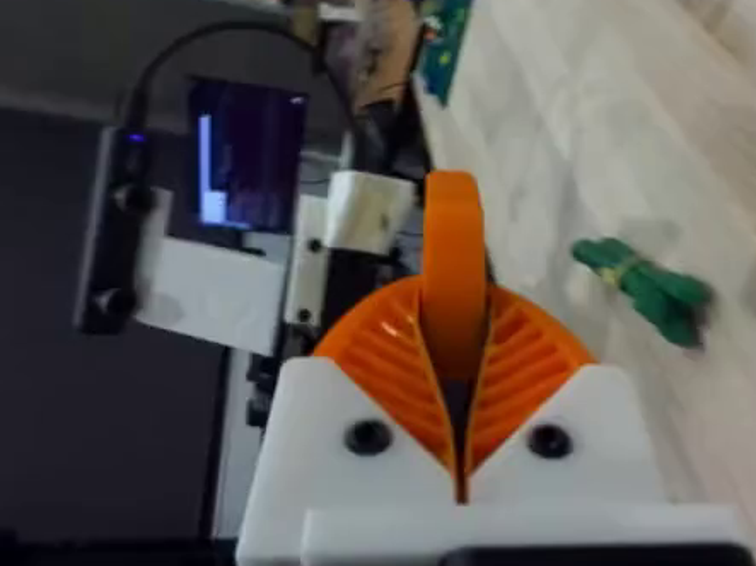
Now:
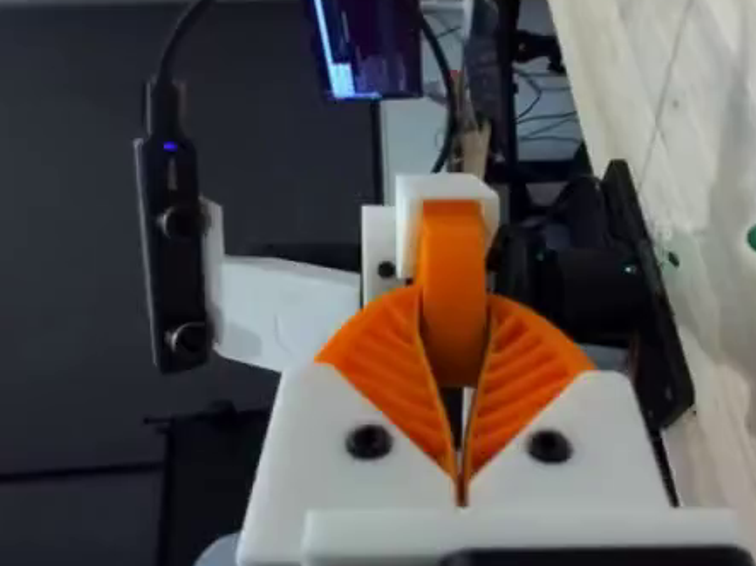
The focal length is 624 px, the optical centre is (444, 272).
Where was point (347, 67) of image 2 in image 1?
[222, 195]
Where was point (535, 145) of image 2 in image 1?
hidden
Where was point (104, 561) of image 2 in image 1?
out of view
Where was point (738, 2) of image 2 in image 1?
[569, 121]
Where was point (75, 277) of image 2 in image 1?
out of view
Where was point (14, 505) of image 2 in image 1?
out of view
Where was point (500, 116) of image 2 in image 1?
hidden
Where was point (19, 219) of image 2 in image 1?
out of view
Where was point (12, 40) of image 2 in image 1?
out of view
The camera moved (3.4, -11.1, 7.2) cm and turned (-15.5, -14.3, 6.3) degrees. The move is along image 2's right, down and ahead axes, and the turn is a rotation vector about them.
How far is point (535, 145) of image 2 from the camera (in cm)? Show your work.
Match in image 1: hidden, so can't triangulate
Estimated depth ≈ 259.2 cm
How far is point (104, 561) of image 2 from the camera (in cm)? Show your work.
Match in image 1: out of view, so can't triangulate
Estimated depth ≈ 209.8 cm
